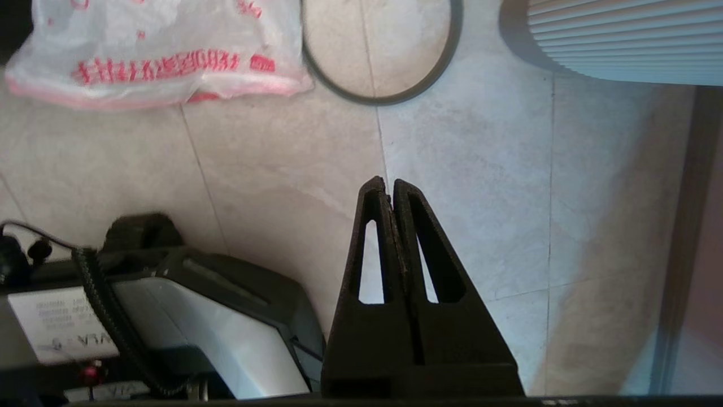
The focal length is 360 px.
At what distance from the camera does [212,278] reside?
44.9 cm

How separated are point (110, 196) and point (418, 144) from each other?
533mm

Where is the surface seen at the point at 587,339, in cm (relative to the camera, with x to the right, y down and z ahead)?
(51.0, 30.2, 79.9)

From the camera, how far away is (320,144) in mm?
613

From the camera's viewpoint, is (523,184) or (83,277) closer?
(83,277)

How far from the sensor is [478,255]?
28.06 inches

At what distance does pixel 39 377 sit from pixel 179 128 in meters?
0.373

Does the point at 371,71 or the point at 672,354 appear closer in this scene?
the point at 371,71

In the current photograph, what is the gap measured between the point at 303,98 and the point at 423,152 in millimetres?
223

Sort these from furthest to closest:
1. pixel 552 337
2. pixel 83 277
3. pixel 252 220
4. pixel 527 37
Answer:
1. pixel 552 337
2. pixel 252 220
3. pixel 527 37
4. pixel 83 277

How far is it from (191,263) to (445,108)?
1.498 ft

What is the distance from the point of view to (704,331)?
2.234 feet

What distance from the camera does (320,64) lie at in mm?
566

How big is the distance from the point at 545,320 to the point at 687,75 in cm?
56.6

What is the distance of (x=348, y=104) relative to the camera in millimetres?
594

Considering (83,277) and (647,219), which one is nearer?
(83,277)

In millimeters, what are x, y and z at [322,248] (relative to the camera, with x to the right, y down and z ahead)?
(-71, 82, 682)

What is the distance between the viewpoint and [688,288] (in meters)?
0.705

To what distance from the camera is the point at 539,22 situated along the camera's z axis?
46.4cm

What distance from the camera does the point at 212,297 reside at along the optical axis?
42.8 cm

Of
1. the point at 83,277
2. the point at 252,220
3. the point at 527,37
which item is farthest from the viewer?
the point at 252,220

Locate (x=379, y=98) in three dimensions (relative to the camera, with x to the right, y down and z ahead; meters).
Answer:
(0.032, -0.174, 0.594)

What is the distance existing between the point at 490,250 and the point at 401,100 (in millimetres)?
342
